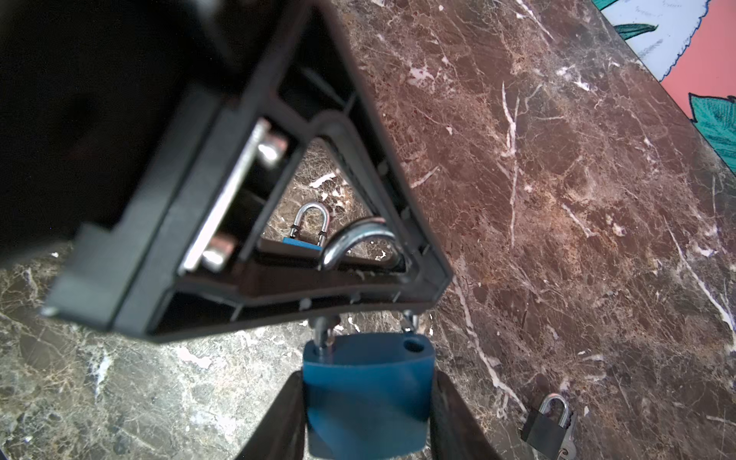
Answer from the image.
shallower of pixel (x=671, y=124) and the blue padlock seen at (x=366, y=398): blue padlock seen at (x=366, y=398)
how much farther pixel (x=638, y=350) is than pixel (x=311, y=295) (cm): 20.0
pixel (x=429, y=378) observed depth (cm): 8.6
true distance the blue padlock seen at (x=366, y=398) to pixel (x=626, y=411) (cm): 32.8
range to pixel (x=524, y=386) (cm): 24.4
